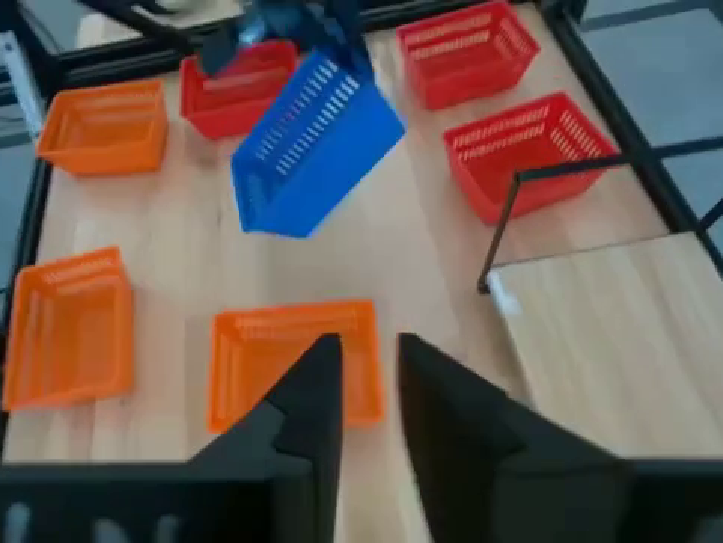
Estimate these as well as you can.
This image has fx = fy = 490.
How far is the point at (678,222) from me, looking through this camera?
51.9 cm
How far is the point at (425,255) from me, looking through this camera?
54.0 cm
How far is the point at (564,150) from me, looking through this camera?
57.6 cm
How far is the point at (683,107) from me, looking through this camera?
161.9 cm
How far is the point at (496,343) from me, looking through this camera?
49.1 cm
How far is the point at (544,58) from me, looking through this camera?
67.8 cm
